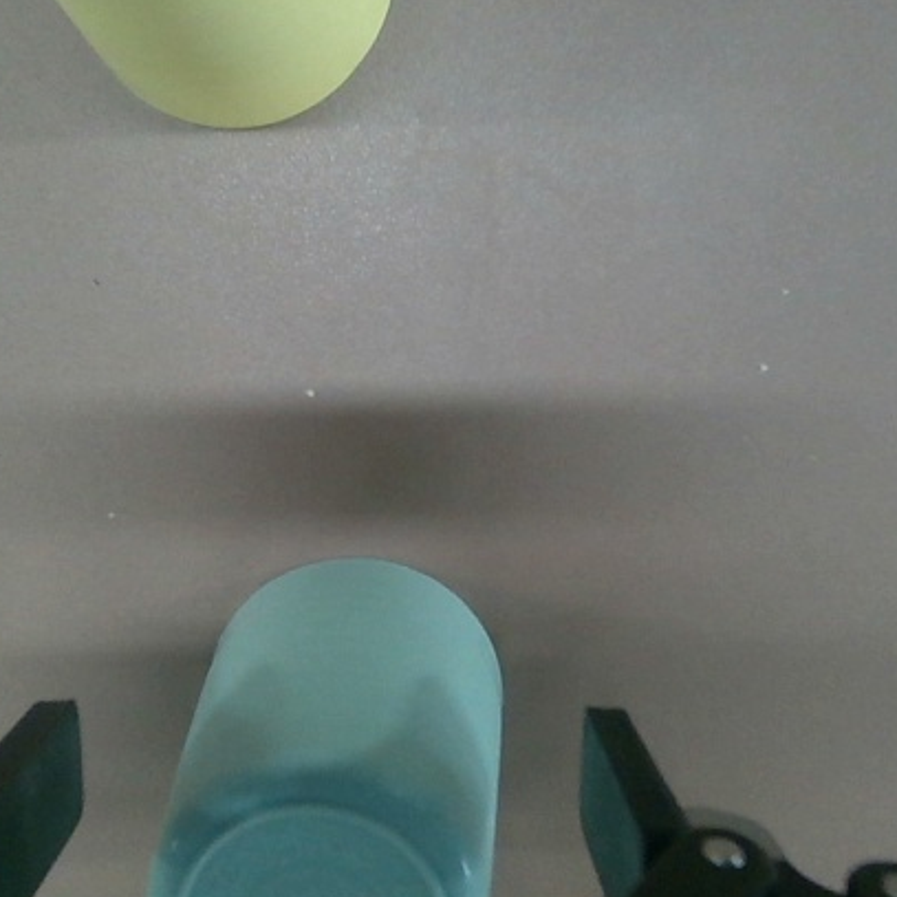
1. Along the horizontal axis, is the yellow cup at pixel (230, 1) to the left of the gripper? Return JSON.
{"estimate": true}
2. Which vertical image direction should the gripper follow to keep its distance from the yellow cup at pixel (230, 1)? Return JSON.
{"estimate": "down"}
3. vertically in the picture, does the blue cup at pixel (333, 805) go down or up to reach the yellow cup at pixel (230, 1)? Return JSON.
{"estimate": "up"}
